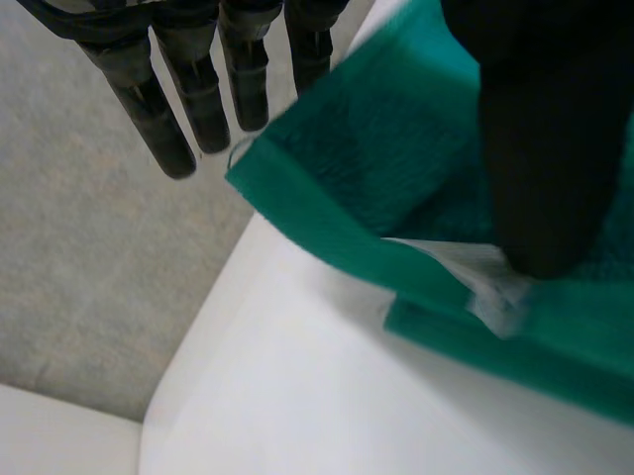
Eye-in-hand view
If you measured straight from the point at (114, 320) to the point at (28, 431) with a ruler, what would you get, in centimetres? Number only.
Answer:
14.4
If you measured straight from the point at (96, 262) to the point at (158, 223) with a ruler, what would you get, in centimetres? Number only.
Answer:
8.9
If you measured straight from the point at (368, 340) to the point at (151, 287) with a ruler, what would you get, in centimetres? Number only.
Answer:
40.6
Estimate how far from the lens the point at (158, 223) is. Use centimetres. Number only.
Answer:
50.7
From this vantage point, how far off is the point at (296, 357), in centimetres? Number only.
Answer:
24.4
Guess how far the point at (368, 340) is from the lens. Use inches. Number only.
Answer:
7.6
